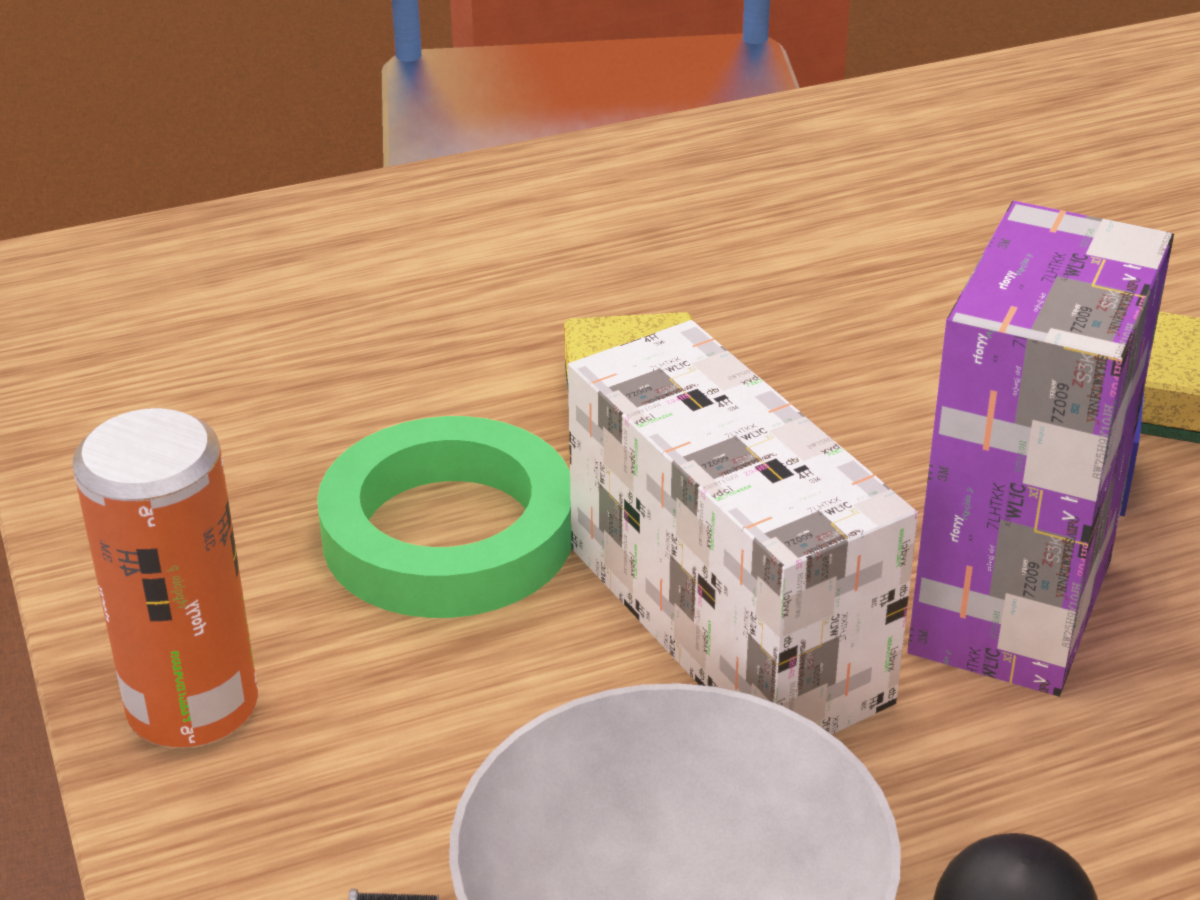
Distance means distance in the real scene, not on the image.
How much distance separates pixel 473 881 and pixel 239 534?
0.855 feet

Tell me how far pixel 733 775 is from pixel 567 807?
0.064 m

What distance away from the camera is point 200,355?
1.006 m

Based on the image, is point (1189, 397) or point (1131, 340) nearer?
point (1131, 340)

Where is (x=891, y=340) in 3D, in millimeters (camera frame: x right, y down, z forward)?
(148, -56, 1012)

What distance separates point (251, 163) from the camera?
9.543 ft

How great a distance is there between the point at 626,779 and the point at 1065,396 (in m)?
0.216

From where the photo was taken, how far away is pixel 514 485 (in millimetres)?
907

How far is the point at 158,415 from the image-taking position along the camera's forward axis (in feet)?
2.423

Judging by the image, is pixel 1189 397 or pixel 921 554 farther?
pixel 1189 397

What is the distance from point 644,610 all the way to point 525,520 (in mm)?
68

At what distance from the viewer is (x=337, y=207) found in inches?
44.19

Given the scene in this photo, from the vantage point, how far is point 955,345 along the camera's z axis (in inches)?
28.78

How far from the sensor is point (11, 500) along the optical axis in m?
0.914

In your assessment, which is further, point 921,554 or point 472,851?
point 921,554

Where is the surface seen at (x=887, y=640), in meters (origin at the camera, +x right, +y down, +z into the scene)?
(0.112, 0.074, 0.776)

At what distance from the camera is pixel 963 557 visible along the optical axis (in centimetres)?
78.6
